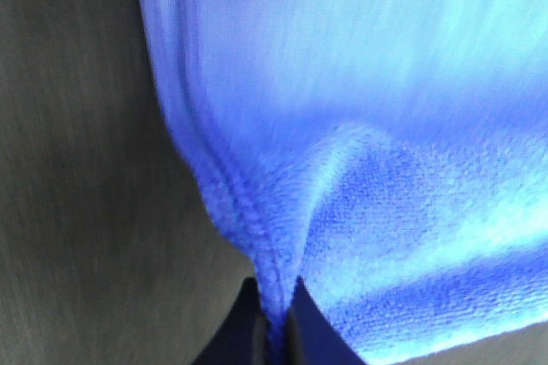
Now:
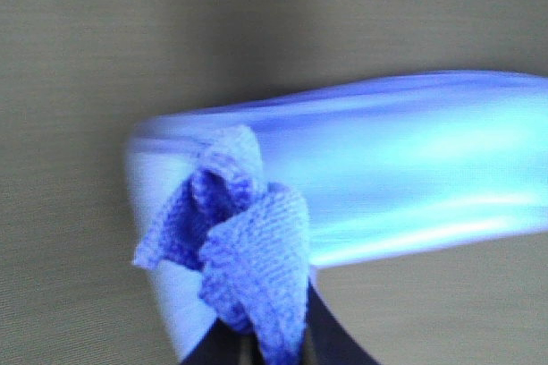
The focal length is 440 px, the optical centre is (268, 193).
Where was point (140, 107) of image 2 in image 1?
out of view
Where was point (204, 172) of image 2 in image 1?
moved
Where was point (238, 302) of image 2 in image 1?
moved
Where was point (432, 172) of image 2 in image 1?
out of view
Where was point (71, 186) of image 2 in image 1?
out of view
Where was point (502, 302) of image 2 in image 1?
out of view
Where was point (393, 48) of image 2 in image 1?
out of view
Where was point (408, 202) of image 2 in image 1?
out of view
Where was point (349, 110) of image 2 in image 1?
out of view
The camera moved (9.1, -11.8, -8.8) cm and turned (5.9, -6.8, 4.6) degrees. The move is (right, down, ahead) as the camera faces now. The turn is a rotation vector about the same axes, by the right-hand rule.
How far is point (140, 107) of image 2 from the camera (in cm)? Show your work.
In image 1: out of view, so can't triangulate
Estimated depth ≈ 22.3 cm
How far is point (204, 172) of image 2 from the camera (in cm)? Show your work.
In image 1: it moved, so can't triangulate
Estimated depth ≈ 10.3 cm
